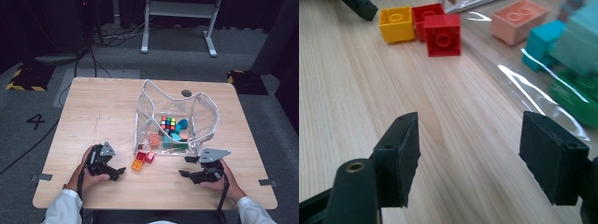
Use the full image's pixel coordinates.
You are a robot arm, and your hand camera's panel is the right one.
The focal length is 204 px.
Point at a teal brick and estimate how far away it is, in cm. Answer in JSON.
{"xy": [546, 44], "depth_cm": 15.3}
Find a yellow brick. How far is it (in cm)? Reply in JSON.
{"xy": [396, 22], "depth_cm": 19.1}
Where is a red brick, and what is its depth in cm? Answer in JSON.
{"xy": [442, 28], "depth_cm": 17.1}
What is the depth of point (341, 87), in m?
0.177
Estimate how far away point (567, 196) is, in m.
0.073
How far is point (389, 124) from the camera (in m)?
0.152
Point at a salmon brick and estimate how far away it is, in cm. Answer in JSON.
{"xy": [518, 21], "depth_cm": 18.6}
